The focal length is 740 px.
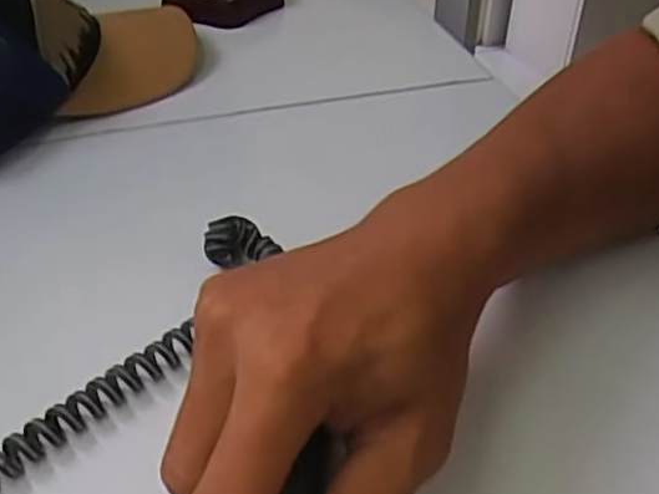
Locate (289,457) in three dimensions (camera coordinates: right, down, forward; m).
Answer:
(-0.012, 0.062, 0.218)

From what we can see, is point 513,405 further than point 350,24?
No

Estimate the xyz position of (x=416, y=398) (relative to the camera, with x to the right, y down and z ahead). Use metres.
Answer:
(0.026, 0.047, 0.236)

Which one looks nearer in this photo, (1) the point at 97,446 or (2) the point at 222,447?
(2) the point at 222,447

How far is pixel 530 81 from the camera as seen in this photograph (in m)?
2.721

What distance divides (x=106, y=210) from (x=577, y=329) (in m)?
0.321

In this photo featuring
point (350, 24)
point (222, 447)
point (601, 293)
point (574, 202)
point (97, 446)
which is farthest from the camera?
point (350, 24)

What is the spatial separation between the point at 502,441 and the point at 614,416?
5.4 centimetres

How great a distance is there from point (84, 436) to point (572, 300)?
0.747 feet

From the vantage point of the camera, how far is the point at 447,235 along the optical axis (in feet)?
0.889

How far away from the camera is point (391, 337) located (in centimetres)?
23.3

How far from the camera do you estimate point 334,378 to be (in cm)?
22.2

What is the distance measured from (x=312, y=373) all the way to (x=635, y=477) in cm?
15.6

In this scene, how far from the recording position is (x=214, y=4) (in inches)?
24.21

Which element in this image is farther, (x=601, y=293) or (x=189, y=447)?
(x=601, y=293)

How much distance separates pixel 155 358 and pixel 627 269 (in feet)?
0.756

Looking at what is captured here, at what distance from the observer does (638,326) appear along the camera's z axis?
35.9 cm

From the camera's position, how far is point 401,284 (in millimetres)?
251

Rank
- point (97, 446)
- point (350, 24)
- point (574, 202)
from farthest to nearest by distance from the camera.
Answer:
point (350, 24) > point (574, 202) > point (97, 446)

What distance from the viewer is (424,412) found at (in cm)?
23.7

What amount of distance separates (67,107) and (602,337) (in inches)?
13.92

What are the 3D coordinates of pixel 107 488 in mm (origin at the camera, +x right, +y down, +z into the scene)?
(-85, 92, 277)

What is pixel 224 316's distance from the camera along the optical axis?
0.776 feet
